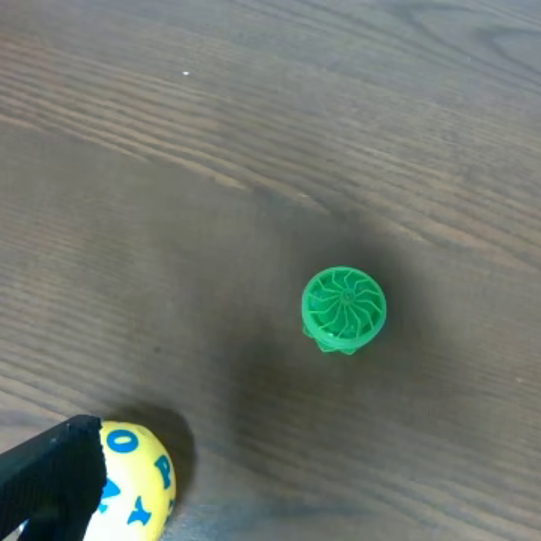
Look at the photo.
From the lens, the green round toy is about 0.295 metres away.
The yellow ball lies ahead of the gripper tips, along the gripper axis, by 0.068 metres.
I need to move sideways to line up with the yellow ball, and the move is 0.082 metres left.
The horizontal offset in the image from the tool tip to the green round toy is 0.009 metres right.
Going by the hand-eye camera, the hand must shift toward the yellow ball down.
